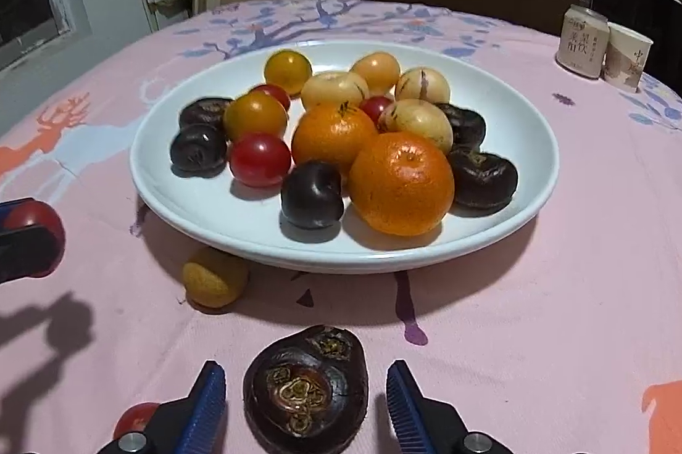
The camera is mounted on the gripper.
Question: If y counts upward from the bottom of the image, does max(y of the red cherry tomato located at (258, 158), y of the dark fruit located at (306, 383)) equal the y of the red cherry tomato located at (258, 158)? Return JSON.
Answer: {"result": "yes"}

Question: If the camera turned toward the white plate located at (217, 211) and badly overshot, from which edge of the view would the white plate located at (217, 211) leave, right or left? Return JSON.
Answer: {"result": "right"}

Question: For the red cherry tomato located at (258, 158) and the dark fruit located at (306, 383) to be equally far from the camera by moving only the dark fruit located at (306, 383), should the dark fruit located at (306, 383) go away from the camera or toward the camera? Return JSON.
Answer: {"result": "away from the camera"}

